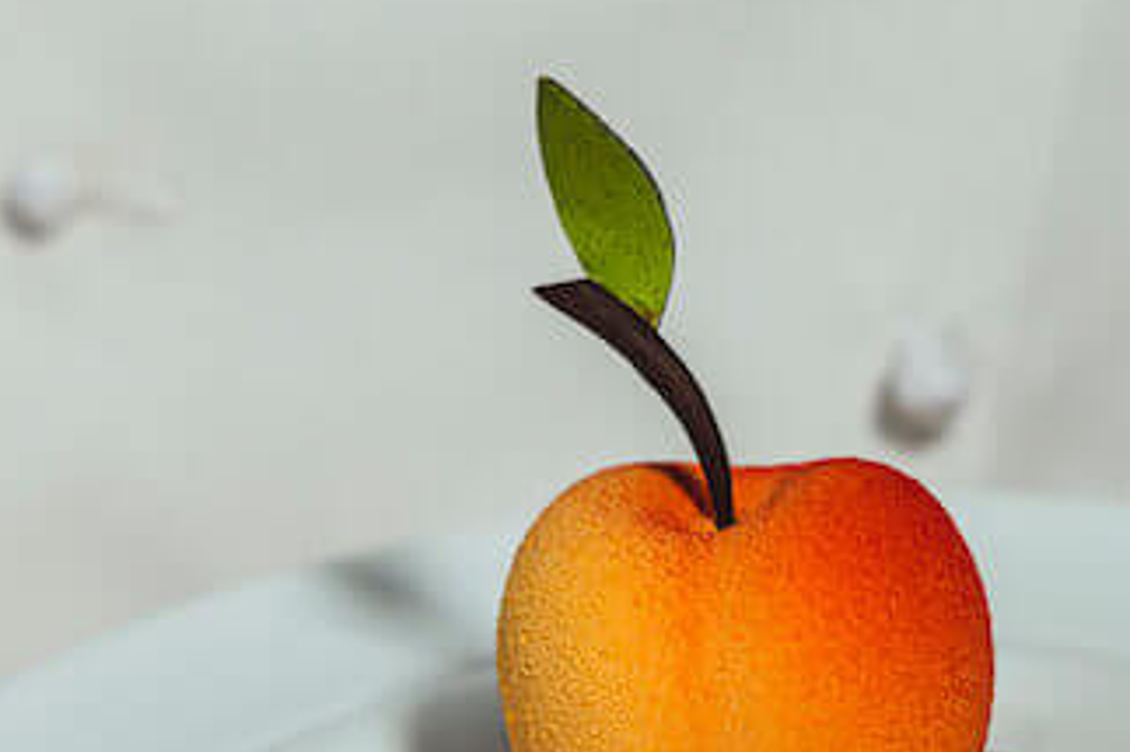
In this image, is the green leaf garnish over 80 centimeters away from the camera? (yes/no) No.
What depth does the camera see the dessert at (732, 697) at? Approximately 50.4 centimeters.
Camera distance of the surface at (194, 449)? Approximately 68.5 centimeters.
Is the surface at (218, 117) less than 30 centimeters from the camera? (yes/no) No.
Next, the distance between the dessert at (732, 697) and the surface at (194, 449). Approximately 21.6 centimeters.
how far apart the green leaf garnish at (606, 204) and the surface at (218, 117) Approximately 19.4 centimeters.
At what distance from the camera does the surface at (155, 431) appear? Approximately 68.3 centimeters.
